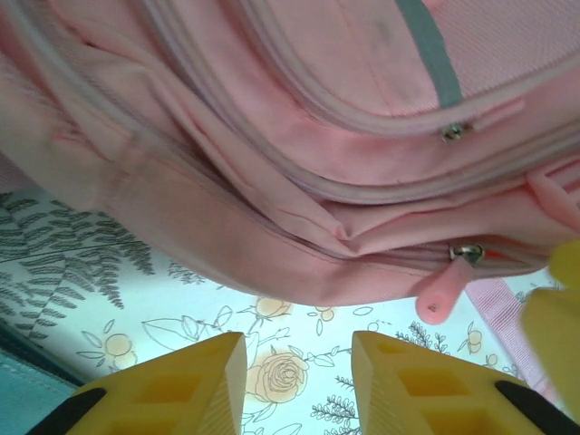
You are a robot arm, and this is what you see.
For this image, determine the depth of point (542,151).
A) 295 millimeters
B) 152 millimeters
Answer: B
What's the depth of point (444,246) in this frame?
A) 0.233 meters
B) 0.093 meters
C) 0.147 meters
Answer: C
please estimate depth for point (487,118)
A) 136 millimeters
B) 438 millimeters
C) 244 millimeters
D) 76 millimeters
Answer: A
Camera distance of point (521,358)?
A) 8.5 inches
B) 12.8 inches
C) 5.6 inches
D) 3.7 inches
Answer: A
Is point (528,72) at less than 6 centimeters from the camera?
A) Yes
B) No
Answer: B
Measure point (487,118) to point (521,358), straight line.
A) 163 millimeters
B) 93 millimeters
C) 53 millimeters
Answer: A
